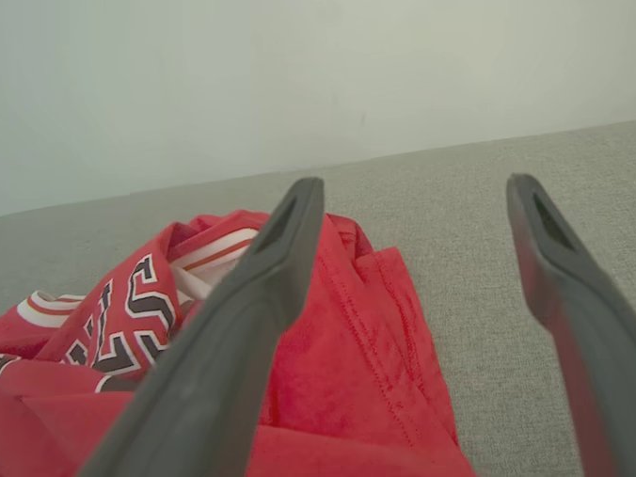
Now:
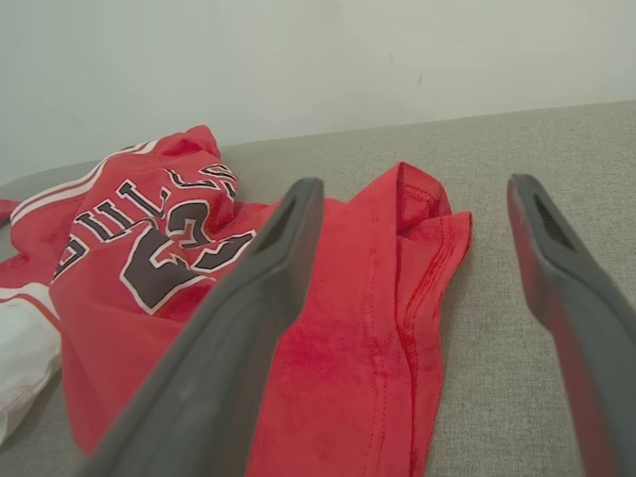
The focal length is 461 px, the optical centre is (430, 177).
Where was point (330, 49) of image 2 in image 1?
[275, 92]
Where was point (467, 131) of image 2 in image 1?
[400, 167]
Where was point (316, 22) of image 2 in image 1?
[261, 67]
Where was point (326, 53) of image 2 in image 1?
[272, 96]
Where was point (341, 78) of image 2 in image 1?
[286, 119]
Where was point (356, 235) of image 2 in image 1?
hidden
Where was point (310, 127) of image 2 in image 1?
[258, 166]
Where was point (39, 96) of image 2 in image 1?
out of view
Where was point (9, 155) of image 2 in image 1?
out of view
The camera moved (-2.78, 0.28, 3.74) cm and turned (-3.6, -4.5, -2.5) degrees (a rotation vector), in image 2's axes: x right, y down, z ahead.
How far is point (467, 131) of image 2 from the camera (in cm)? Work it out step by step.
Match in image 1: (400, 167)
Lens distortion: small
Without the rotation = (400, 167) rotated by (3.6, 4.5, 2.5) degrees = (437, 137)
Shift in x = 437 - 467 = -30 px
Pixels from centre = 437 - 430 = 7 px
Depth = (focal length * move right - pixels from centre * move ahead) / shift = (461 * (-2.78) - 7 * 3.74) / (-30) = (-1281.58 - 26.18) / (-30) = -1307.76 / (-30) = 43.6 cm
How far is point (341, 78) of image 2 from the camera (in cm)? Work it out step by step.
Match in image 1: (286, 119)
Lens distortion: small
Without the rotation = (286, 119) rotated by (3.6, 4.5, 2.5) degrees = (327, 85)
Shift in x = 327 - 341 = -14 px
Pixels from centre = 327 - 430 = -103 px
Depth = (focal length * move right - pixels from centre * move ahead) / shift = (461 * (-2.78) - (-103) * 3.74) / (-14) = (-1281.58 - (-385.22)) / (-14) = -896.36 / (-14) = 64.0 cm
